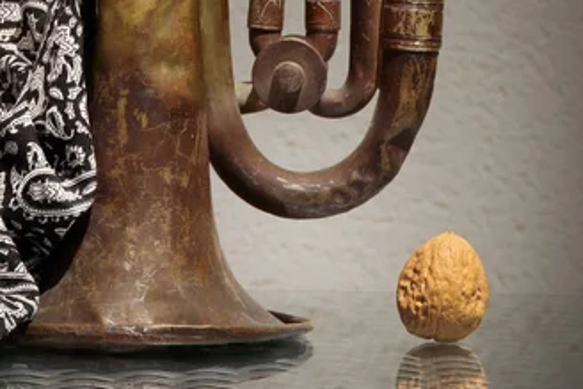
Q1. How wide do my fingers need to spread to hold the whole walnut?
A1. 0.03m.

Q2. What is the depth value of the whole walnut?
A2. 1.25m.

